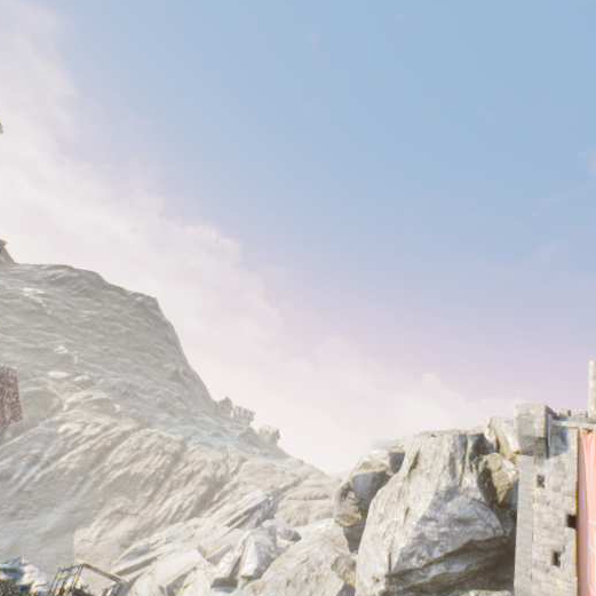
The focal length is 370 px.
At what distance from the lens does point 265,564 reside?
3345 centimetres

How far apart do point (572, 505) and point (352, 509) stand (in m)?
20.1

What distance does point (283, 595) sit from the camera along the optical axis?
2981 centimetres

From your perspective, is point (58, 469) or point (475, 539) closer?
point (475, 539)

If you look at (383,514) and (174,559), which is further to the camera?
(174,559)

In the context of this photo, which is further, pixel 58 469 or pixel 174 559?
pixel 58 469

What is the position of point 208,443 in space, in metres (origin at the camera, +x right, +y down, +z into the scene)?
(-17.08, 27.31, 71.89)

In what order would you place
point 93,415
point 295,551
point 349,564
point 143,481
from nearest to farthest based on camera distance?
point 349,564
point 295,551
point 143,481
point 93,415

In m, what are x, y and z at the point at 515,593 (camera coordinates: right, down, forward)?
(11.12, 15.00, 20.12)

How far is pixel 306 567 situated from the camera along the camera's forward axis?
3162 cm

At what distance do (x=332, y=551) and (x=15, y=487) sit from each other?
115 ft

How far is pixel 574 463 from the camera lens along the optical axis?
20560 mm

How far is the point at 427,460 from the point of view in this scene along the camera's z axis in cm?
2917

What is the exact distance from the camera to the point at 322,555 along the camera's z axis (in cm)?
3232

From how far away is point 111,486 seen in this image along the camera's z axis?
48.7m

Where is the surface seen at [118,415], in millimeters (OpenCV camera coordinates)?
(-32205, 20754, 66933)

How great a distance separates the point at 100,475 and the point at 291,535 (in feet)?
90.7

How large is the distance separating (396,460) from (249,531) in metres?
15.8

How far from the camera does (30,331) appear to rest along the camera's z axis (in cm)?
7971

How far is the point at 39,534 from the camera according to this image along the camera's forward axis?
126 feet

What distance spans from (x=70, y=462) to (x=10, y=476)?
6.92m

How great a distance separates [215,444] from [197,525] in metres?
31.9

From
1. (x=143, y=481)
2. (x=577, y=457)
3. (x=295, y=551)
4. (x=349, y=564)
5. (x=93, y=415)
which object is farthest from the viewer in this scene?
(x=93, y=415)
